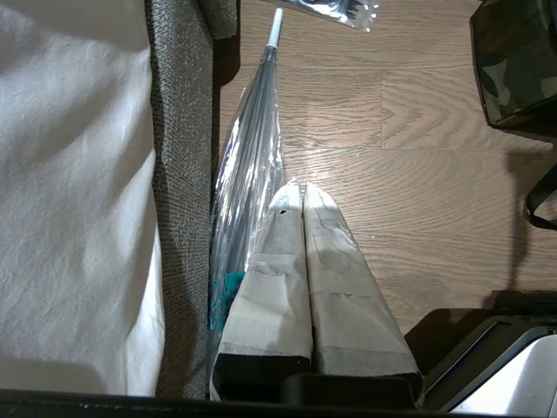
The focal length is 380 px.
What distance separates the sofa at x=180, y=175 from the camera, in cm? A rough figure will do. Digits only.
34
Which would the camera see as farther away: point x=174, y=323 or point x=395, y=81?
point x=395, y=81
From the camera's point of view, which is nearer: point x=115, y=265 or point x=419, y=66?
point x=115, y=265
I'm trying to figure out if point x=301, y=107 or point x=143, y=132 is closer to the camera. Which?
point x=143, y=132
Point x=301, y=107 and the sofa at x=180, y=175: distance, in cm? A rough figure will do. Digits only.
33
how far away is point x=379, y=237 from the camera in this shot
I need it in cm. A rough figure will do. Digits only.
60
